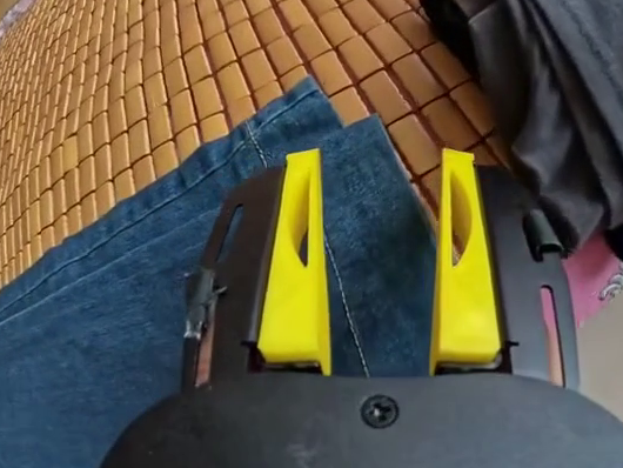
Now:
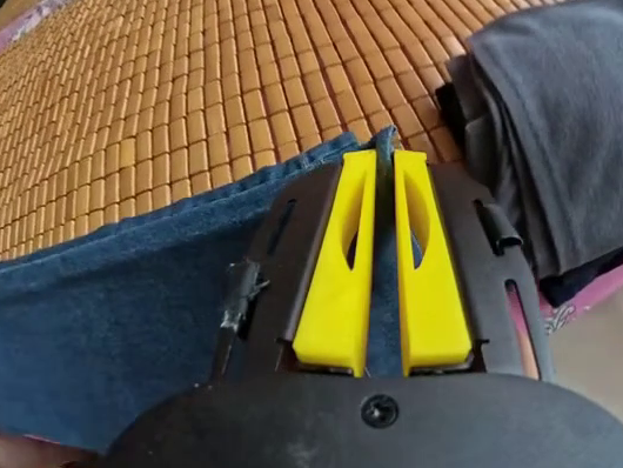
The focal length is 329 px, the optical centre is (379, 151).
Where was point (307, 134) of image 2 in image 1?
[262, 84]
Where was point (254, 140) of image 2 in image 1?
[199, 105]
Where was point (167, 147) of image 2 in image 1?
[107, 136]
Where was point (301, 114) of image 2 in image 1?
[253, 62]
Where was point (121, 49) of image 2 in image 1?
[64, 45]
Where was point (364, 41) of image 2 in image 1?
out of view
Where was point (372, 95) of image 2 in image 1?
[339, 22]
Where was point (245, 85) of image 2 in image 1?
[186, 44]
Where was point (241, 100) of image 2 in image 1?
[182, 62]
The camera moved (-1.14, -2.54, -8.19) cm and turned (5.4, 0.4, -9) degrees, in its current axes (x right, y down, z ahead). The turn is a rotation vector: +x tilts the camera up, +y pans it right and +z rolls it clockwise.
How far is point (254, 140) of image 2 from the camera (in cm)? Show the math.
Match in image 1: (199, 105)
Lens distortion: too large to triangulate
Depth ≈ 32.6 cm
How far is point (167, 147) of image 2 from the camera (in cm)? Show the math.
Match in image 1: (107, 136)
Lens distortion: too large to triangulate
Depth ≈ 32.7 cm
